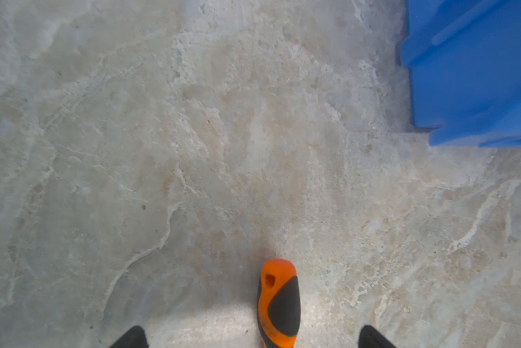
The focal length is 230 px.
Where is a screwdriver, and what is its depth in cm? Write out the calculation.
Position in the image: (279, 301)
Endpoints: (260, 332), (297, 332)
Apparent size = 297 - 260 = 37 px
Physical size: about 2.1 cm
Depth = focal length * physical size / apparent size = 230 * 2.1 / 37 = 13.1 cm
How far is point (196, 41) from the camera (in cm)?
13.9
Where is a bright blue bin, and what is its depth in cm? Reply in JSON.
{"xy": [493, 53], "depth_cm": 11.5}
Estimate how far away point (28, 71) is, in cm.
12.2
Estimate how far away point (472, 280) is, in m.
0.184
